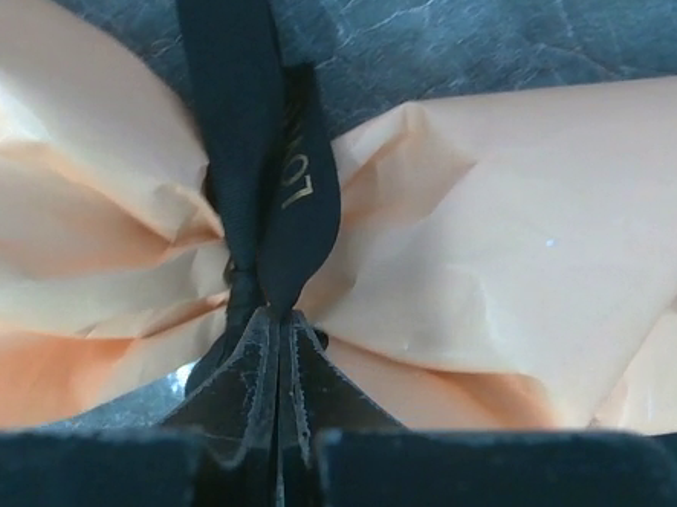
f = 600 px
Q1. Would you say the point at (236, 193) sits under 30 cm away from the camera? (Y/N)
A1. Y.

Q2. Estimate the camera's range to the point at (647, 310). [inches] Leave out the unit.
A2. 6.0

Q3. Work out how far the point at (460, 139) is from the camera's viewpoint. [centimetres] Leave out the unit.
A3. 14.7

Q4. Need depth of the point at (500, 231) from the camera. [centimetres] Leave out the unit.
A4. 14.8

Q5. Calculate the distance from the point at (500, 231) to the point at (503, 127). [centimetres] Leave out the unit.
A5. 2.5

